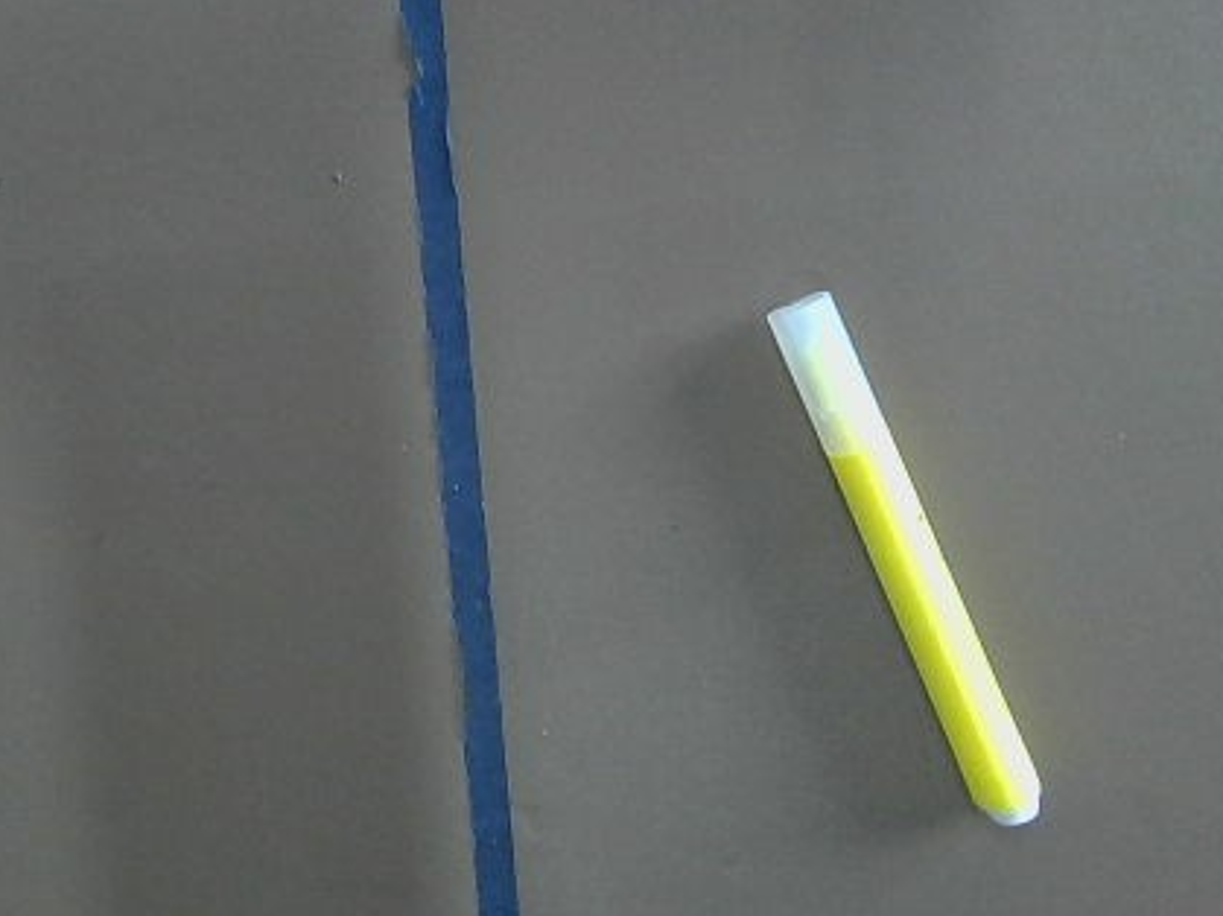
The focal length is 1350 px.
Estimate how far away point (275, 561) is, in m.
0.336
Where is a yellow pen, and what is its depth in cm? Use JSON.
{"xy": [906, 558], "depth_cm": 31.6}
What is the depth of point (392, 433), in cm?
33.1
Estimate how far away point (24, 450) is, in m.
0.338
